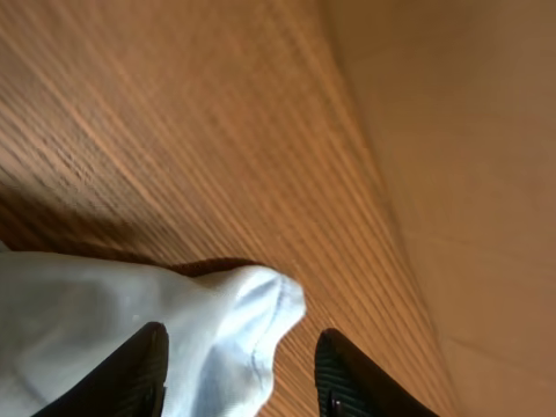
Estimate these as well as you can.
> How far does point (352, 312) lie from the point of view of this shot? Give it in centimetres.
24.1 centimetres.
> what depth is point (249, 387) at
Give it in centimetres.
16.4 centimetres.
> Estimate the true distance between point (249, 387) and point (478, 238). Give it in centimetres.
15.2 centimetres.
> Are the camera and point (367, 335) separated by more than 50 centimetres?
No.
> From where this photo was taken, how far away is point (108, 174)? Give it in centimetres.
11.8 centimetres.
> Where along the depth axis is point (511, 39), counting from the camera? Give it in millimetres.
139 millimetres.
